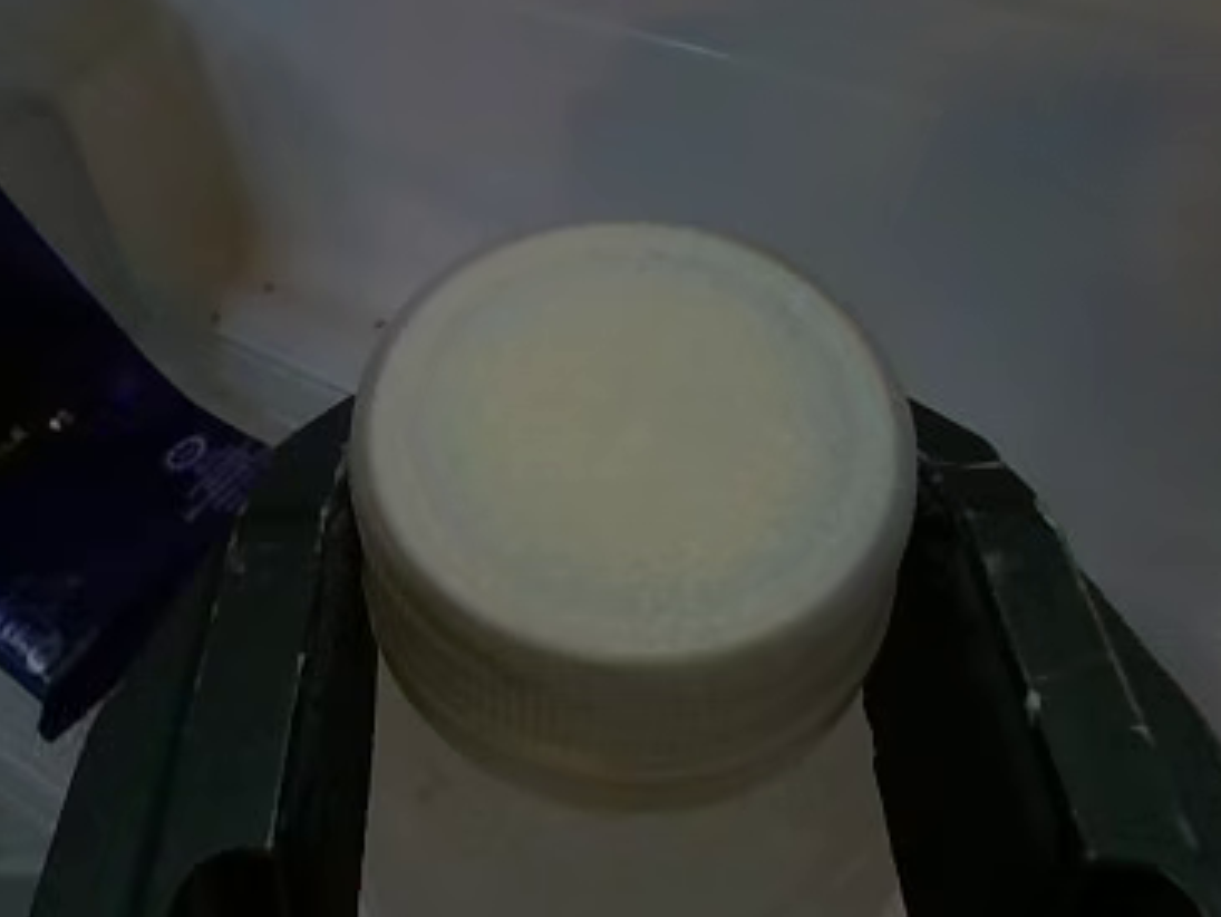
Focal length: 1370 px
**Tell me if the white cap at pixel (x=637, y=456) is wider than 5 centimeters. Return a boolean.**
False

